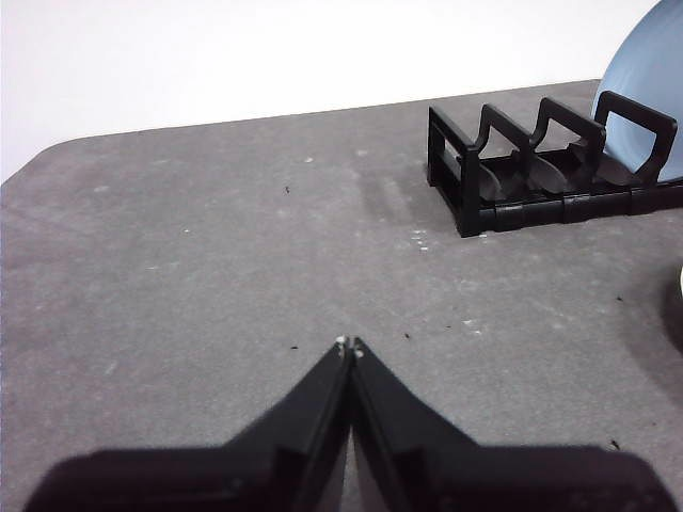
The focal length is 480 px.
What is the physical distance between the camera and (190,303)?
35.3 cm

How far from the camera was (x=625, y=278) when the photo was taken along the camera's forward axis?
34.3cm

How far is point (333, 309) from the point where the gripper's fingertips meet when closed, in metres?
0.204

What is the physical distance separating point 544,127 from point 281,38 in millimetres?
399

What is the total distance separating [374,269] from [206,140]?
0.392 meters

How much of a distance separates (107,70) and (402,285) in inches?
22.11

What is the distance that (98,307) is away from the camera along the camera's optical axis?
0.357 metres

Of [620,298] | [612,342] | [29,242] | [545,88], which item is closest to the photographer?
[612,342]

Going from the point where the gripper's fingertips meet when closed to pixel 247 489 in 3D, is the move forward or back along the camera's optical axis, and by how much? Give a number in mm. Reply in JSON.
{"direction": "back", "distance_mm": 81}

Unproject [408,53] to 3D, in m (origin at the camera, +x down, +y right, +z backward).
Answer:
(-0.301, 0.087, -0.720)

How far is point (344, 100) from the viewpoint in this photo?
741 mm

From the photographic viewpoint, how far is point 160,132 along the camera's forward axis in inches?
27.55

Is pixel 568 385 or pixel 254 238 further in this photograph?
pixel 254 238

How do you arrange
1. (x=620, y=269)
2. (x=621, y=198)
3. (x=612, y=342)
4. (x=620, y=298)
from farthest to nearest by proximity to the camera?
1. (x=621, y=198)
2. (x=620, y=269)
3. (x=620, y=298)
4. (x=612, y=342)

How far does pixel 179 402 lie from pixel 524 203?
0.982 feet

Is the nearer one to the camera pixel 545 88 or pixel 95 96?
pixel 95 96

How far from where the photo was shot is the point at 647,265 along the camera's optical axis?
0.355 m

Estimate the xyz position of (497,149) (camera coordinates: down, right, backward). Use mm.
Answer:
(-123, 171, -558)

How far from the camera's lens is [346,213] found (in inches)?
17.80

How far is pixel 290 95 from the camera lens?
28.54 inches

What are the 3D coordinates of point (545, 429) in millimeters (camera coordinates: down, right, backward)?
(87, 99, -246)

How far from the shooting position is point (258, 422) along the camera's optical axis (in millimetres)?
87

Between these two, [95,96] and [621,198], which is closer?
[621,198]

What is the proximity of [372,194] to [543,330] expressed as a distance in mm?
230

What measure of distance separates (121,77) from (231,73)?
0.150 meters

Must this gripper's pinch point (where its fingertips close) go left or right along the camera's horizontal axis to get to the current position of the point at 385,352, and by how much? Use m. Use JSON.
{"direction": "right", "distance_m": 0.022}

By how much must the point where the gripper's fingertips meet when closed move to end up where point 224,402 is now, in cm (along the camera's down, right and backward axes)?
(5.6, -7.0, -14.2)
